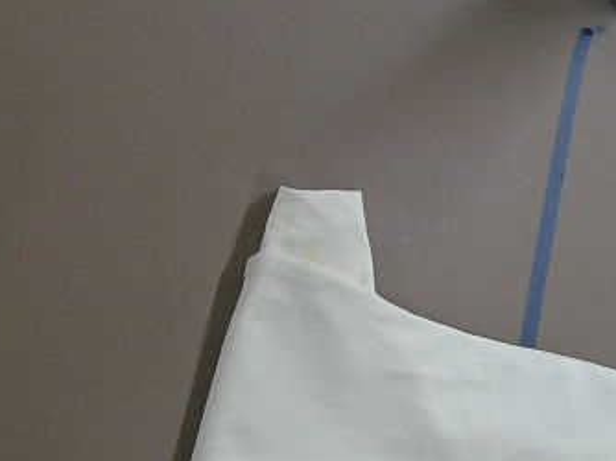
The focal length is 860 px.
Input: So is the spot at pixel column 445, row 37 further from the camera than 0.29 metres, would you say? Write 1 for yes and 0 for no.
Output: 1
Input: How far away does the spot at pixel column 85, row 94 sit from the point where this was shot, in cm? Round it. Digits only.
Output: 37
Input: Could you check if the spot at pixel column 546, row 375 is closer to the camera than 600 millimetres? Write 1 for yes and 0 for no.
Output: 1
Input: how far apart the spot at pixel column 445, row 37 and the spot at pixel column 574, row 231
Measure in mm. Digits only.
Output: 128
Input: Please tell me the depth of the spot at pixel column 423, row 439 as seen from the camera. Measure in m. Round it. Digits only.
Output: 0.39
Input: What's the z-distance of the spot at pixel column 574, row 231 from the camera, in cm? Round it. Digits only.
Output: 47
